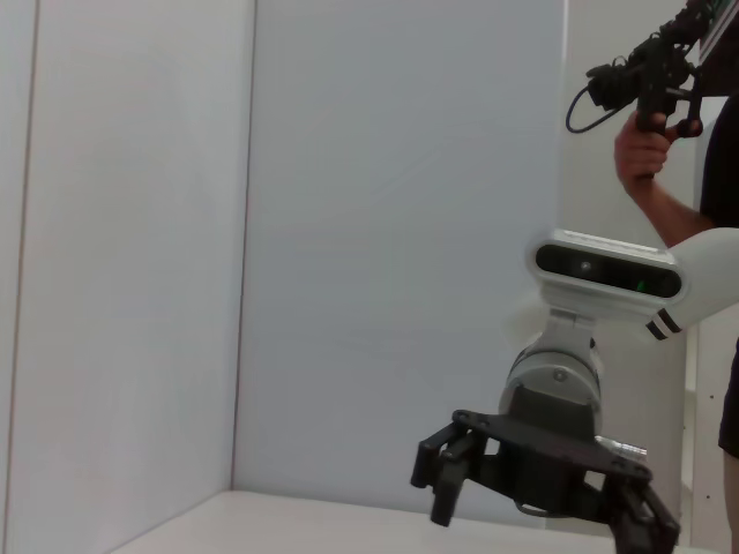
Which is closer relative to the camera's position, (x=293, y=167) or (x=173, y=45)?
(x=173, y=45)

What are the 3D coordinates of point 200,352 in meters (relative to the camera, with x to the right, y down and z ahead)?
(-0.189, 0.085, 0.826)

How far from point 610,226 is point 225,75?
1037 millimetres

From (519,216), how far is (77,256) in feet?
1.608

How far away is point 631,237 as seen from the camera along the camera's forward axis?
1586 mm

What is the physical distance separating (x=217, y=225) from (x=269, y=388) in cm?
22.3

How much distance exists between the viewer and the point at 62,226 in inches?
23.02

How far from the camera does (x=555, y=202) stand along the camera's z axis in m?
0.828

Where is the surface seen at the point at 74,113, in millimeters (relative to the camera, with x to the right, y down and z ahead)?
(-240, -140, 595)

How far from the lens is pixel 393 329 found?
0.873 metres

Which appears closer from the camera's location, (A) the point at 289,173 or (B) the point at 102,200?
(B) the point at 102,200

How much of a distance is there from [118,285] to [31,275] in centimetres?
11.5

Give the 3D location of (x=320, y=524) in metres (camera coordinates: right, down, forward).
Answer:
(-0.046, 0.274, 0.791)

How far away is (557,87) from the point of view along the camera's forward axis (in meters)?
0.826

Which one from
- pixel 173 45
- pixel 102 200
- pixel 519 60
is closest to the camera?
pixel 102 200

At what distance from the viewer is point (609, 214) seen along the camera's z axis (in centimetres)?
159.3

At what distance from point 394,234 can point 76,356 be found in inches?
16.08

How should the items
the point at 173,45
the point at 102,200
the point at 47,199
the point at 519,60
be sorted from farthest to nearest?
the point at 519,60 → the point at 173,45 → the point at 102,200 → the point at 47,199

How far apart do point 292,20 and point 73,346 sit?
1.707 ft

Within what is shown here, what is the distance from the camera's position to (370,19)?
0.882 meters

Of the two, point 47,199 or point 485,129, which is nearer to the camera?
point 47,199

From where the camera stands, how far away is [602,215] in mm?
1595

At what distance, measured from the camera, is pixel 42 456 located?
57.1 centimetres
